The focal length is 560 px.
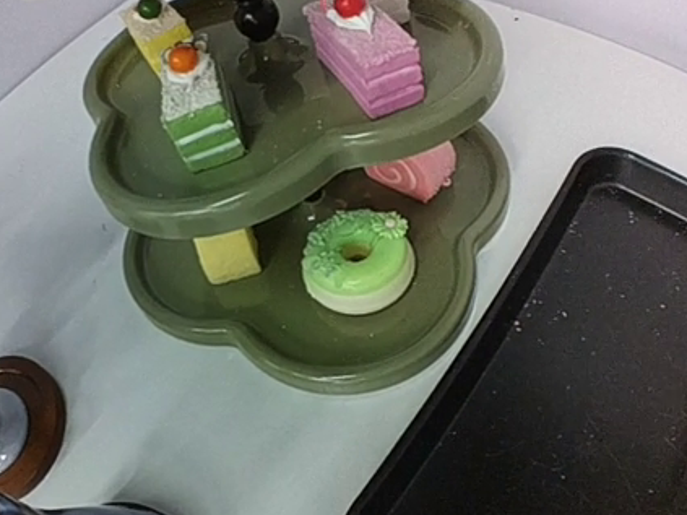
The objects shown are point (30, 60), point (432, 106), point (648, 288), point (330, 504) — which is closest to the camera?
point (432, 106)

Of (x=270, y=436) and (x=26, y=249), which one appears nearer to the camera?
(x=270, y=436)

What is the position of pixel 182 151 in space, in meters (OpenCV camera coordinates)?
(-0.070, -0.048, 0.238)

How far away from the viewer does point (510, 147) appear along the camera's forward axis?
0.417 m

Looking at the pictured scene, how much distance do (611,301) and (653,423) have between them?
8.3 cm

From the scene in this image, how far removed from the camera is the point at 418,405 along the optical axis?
308 millimetres

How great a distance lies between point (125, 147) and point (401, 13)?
163 millimetres

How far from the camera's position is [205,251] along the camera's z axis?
34.6 centimetres

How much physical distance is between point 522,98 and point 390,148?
0.898 ft

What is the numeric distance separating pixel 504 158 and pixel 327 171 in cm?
20.8

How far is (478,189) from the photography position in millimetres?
385

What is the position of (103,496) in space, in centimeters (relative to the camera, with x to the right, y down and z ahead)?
(-14.3, 14.3, 29.3)

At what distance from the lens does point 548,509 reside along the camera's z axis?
264mm

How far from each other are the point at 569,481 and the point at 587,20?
45.8 centimetres

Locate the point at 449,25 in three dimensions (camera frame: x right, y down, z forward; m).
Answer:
(0.058, -0.124, 0.279)

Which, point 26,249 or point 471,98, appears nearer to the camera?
point 471,98

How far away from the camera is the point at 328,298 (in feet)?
1.088

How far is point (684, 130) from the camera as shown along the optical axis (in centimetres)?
41.3

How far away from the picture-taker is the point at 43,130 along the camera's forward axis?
519 mm

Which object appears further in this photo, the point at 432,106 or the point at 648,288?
the point at 648,288

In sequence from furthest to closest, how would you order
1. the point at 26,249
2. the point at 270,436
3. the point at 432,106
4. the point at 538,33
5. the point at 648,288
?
the point at 538,33 → the point at 26,249 → the point at 648,288 → the point at 270,436 → the point at 432,106

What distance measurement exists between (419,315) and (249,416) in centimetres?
11.8

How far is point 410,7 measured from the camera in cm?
29.3
